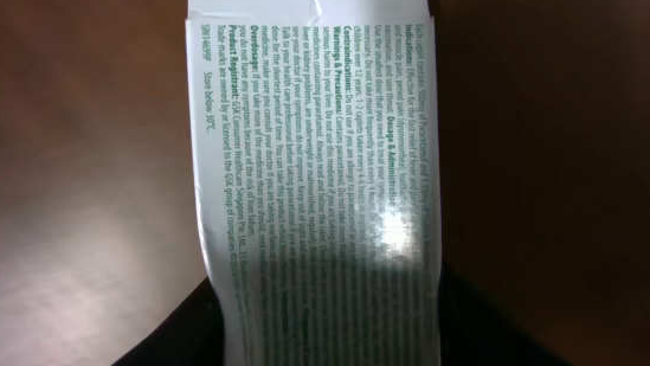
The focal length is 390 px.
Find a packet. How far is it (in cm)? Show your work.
Pixel: (309, 27)
Endpoints: (194, 156), (437, 148)
Apparent size = sqrt((437 - 194)^2 + (156 - 148)^2) = 243 px
Actual size: about 4.8 cm
Distance from the camera = focal length * actual size / apparent size = 390 * 4.8 / 243 = 7.7 cm
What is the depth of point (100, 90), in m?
0.10
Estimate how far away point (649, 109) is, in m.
0.12
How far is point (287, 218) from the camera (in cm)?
7.3
